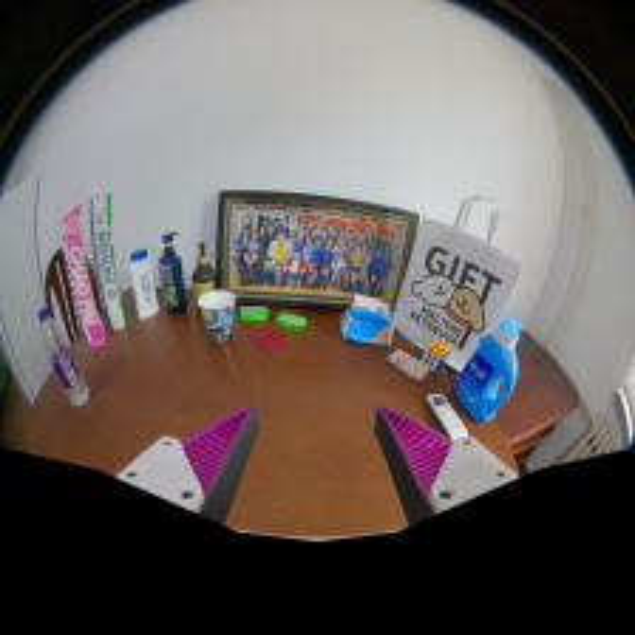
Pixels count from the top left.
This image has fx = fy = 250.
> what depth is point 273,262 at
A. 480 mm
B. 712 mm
B
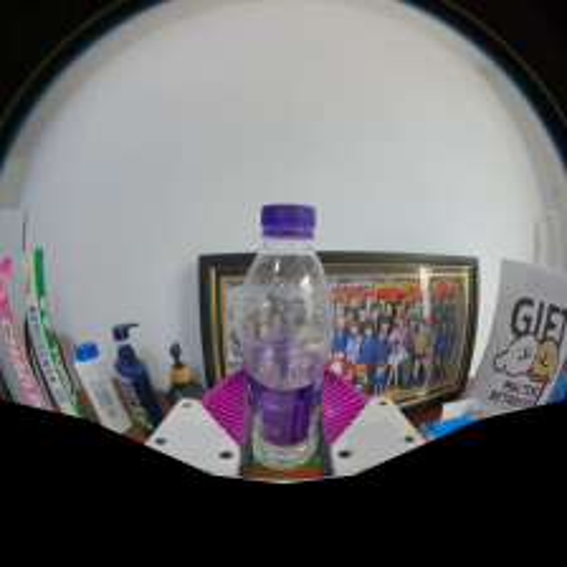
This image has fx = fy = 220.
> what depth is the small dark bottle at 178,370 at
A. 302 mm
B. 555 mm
A
